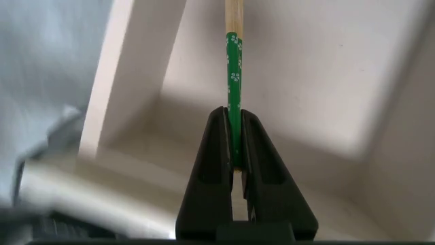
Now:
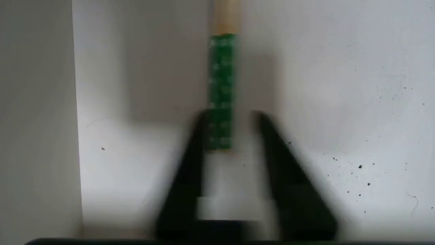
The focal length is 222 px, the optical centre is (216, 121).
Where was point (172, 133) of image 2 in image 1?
[210, 62]
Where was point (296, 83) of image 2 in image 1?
[272, 52]
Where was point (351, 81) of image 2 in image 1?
[298, 57]
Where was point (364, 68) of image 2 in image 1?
[305, 52]
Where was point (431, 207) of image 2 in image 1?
[331, 134]
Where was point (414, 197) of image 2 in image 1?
[323, 126]
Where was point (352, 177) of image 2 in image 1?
[291, 106]
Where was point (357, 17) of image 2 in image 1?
[305, 28]
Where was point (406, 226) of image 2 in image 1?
[315, 141]
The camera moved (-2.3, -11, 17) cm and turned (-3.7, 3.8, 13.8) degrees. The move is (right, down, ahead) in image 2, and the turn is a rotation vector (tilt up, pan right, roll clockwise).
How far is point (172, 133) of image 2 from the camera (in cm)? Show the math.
Match in image 1: (210, 62)
Lens distortion: small
With the camera's turn undone = (210, 62) rotated by (3.7, -3.8, -13.8) degrees = (179, 51)
Shift in y = 51 - 133 = -82 px
Pixels from centre = 51 - 121 = -70 px
Depth = (focal length · move down - pixels from centre · move ahead) / shift = (222 · (-11) - (-70) · 17) / (-82) = (-2442 - (-1190)) / (-82) = -1252 / (-82) = 15.3 cm
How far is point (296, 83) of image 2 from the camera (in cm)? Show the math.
Match in image 1: (272, 52)
Lens distortion: small
With the camera's turn undone = (272, 52) rotated by (3.7, -3.8, -13.8) degrees = (238, 27)
Shift in x = 238 - 296 = -58 px
Pixels from centre = 238 - 216 = 22 px
Depth = (focal length · move right - pixels from centre · move ahead) / shift = (222 · (-2.3) - 22 · 17) / (-58) = (-510.6 - 374) / (-58) = -884.6 / (-58) = 15.3 cm
